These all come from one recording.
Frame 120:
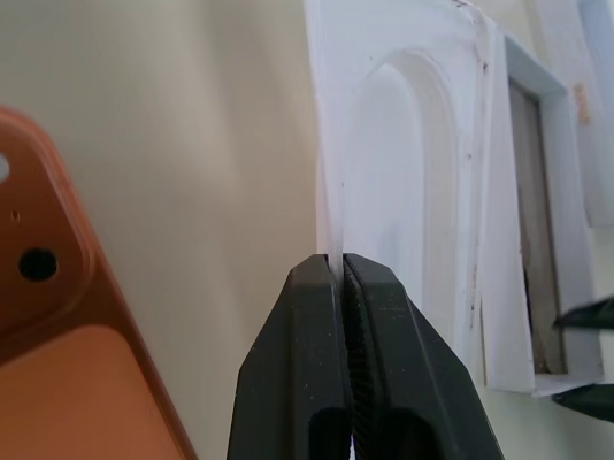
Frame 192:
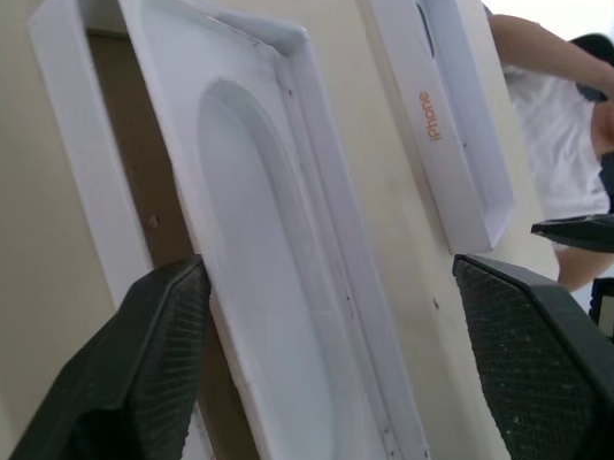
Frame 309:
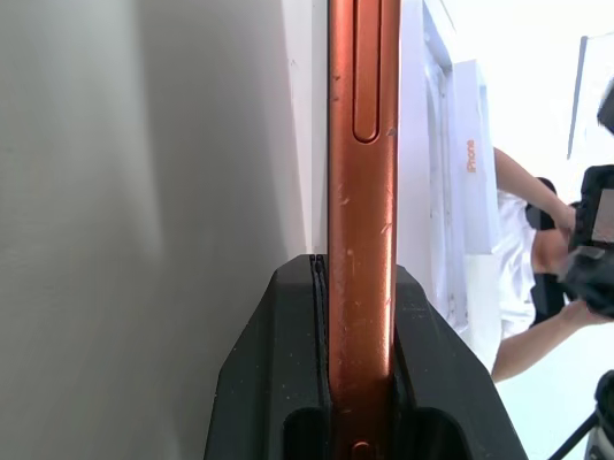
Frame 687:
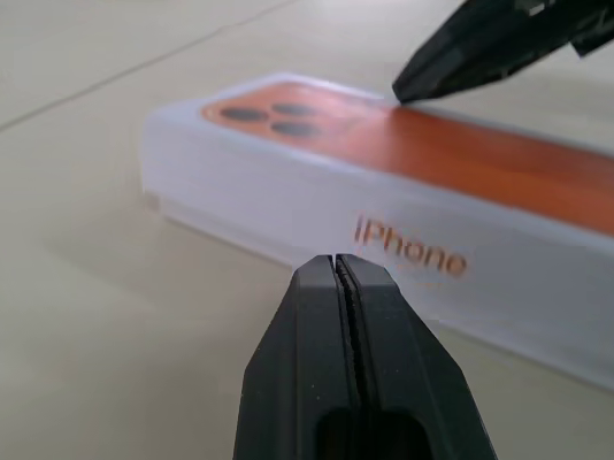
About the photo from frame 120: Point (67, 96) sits 4.2 in from the camera.
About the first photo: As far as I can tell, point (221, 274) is 5.0 in from the camera.
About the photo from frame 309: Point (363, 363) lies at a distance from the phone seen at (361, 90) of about 1.4 in.
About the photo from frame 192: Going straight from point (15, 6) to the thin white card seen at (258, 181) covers 3.2 in.
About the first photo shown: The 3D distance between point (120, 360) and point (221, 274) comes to 1.5 in.
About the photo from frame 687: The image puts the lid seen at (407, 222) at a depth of 4.7 in.
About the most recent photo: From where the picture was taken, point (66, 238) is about 5.8 in away.
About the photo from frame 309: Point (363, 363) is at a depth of 2.4 in.
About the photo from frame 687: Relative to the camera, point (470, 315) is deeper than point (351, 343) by 2.1 in.
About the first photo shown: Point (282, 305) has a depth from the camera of 3.0 in.
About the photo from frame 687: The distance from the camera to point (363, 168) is 4.8 in.
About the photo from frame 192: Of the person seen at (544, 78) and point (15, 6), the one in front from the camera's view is point (15, 6).
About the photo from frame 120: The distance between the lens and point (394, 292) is 3.0 in.
